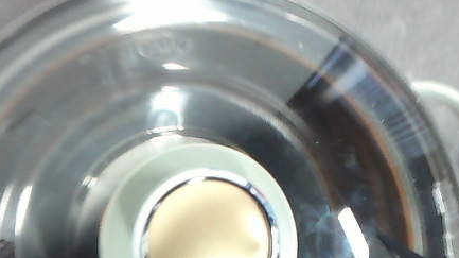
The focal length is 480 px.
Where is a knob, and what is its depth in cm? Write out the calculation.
Position in the image: (201, 240)
Edge pixels: (145, 244), (270, 244)
Apparent size = 270 - 145 = 125 px
True size ≈ 3.9 cm
Depth = focal length * true size / apparent size = 480 * 3.9 / 125 = 15.0 cm
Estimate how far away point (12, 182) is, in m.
0.24
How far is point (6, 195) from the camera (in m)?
0.24
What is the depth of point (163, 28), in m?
0.23
